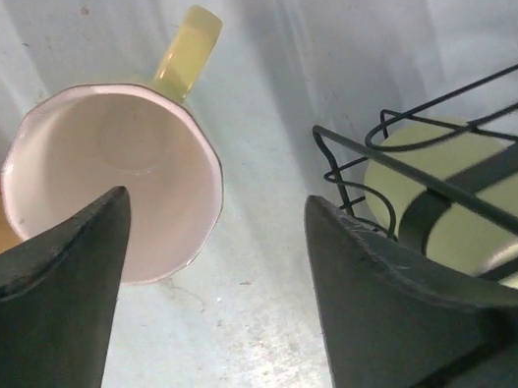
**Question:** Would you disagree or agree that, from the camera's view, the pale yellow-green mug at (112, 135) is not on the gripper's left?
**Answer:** Disagree

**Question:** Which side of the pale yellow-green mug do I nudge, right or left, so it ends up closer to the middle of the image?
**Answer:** Left

